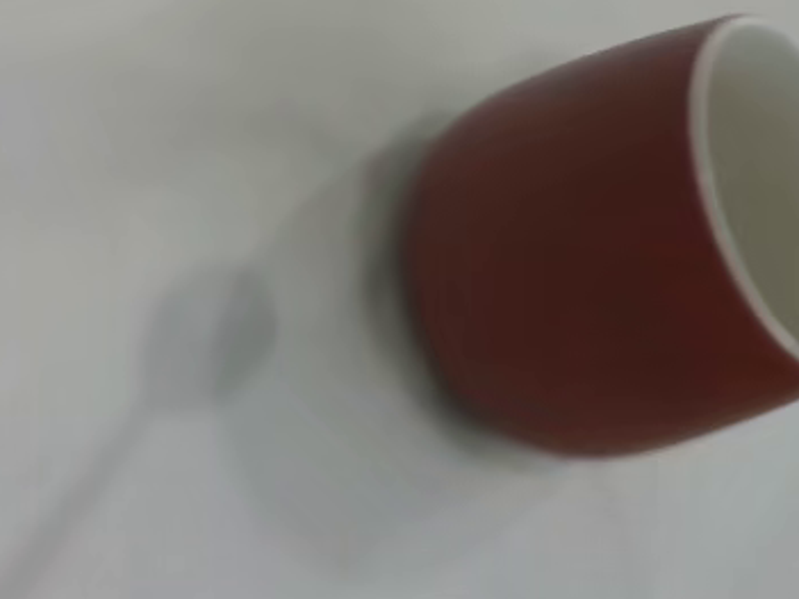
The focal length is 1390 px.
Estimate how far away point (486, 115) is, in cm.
31.2
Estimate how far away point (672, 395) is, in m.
0.286
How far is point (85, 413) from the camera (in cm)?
25.5
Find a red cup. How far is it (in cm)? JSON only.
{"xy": [649, 228], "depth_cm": 26.9}
